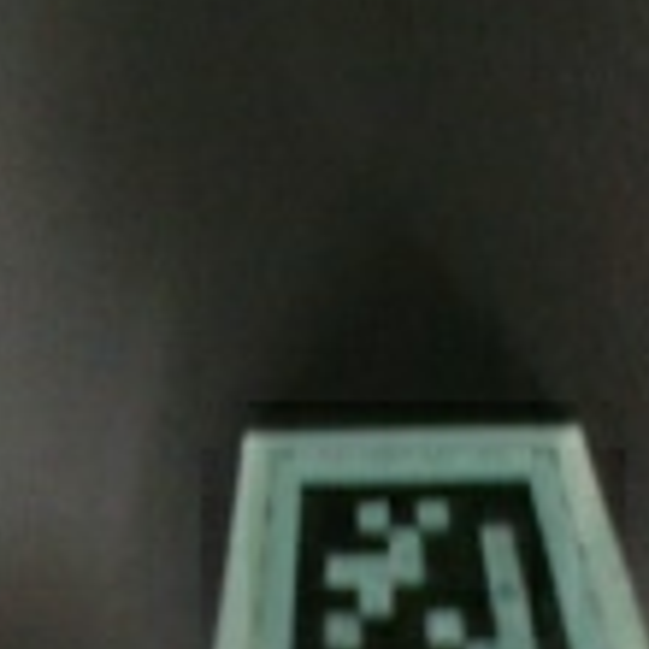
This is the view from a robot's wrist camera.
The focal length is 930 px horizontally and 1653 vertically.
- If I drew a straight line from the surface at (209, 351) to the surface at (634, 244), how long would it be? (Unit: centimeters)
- roughly 3.7 cm
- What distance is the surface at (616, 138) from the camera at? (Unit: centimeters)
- roughly 7.8 cm
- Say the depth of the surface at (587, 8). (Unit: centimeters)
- roughly 7.6 cm
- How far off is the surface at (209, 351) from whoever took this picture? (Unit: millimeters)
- roughly 83 mm
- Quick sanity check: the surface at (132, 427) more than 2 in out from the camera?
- yes
